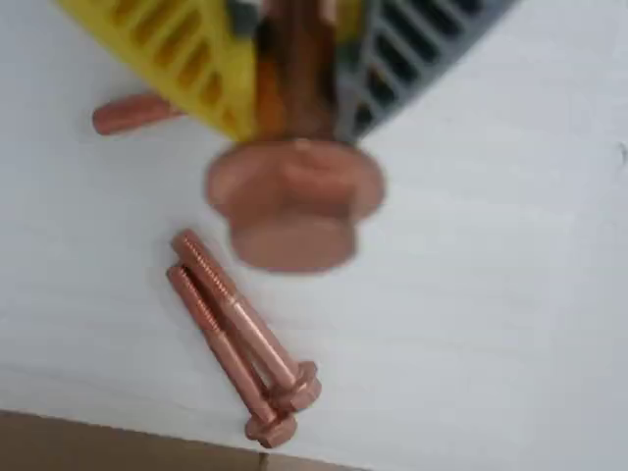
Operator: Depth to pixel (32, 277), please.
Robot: 21.6 centimeters
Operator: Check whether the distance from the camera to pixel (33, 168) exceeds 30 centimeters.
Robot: no
